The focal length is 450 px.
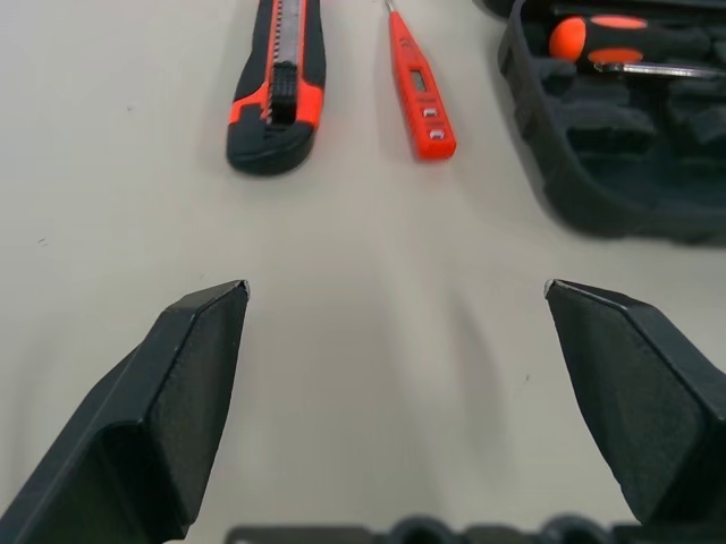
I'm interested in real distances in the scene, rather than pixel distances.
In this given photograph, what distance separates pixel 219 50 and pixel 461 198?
0.144 m

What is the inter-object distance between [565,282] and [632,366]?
0.028m

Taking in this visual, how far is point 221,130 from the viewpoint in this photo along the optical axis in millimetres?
204

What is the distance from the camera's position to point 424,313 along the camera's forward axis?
0.169 metres

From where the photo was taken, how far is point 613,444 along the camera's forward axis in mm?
78

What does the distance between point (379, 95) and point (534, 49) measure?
81 mm

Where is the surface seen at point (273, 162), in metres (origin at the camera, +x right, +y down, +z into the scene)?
(-0.036, -0.045, 0.185)

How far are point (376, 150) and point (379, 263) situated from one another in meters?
0.058

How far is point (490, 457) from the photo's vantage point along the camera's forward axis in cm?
14.8

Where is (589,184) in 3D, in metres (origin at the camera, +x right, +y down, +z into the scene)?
(0.087, -0.034, 0.173)

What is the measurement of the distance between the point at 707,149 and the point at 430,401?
179 millimetres

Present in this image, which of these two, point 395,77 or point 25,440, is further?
point 395,77

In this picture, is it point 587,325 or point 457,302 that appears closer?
point 587,325

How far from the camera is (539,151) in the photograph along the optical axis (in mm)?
196

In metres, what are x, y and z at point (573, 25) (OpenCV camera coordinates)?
(0.105, -0.122, 0.222)

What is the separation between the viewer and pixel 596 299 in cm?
8.4

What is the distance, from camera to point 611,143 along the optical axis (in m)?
0.198

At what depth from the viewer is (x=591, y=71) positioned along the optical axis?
221mm

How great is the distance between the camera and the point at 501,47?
22.8 centimetres

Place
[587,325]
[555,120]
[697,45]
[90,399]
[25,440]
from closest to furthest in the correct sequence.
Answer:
[90,399] < [587,325] < [25,440] < [555,120] < [697,45]

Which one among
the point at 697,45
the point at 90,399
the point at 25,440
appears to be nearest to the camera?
the point at 90,399

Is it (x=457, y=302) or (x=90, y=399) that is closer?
(x=90, y=399)

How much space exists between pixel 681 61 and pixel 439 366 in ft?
0.690
